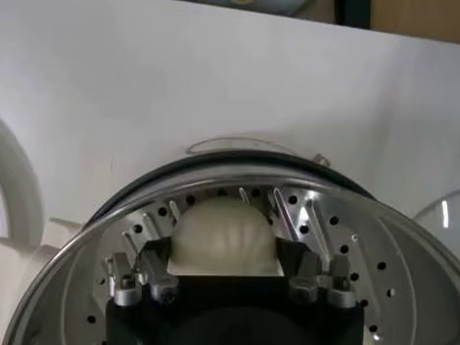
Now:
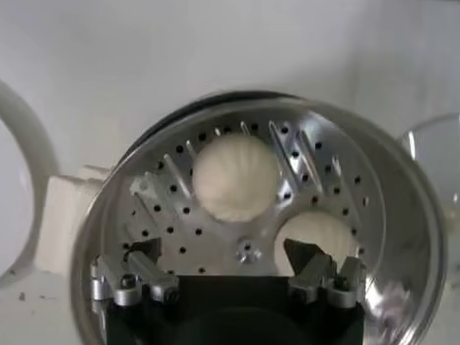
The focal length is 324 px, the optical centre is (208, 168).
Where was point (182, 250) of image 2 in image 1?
hidden
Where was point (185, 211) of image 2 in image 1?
hidden
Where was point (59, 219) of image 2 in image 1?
out of view
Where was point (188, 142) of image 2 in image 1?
[173, 205]
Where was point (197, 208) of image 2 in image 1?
hidden
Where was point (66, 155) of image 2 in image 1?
[50, 193]
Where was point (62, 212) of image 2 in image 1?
[3, 287]
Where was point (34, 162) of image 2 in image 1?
[16, 198]
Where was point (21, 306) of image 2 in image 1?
out of view
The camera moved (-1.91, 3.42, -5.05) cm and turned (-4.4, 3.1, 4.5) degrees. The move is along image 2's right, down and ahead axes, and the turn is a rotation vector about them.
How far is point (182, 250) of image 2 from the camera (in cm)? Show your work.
Same point in image 1: hidden, so can't triangulate
Estimated depth: about 32.0 cm
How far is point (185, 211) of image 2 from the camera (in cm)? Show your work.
Same point in image 1: hidden, so can't triangulate
Estimated depth: about 30.8 cm
